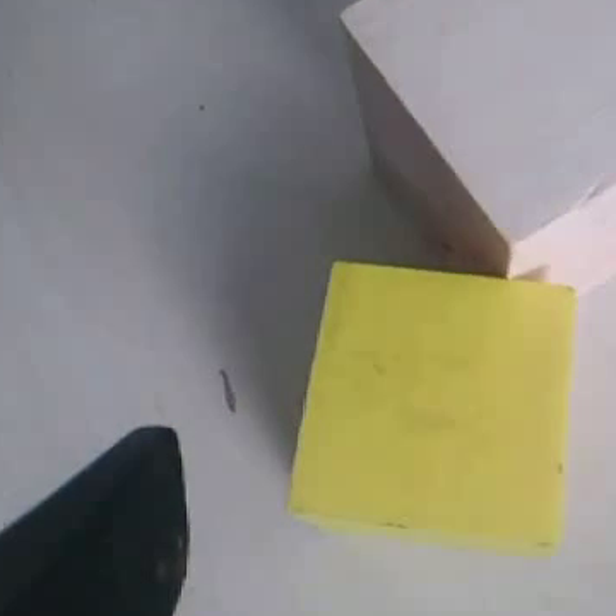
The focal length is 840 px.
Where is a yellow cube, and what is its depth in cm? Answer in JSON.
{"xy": [435, 426], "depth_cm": 18.8}
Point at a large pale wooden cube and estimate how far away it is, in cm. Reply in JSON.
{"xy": [568, 94], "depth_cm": 19.6}
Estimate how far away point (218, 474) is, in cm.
25.0
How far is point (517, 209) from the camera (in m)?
0.19
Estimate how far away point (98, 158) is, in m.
0.30
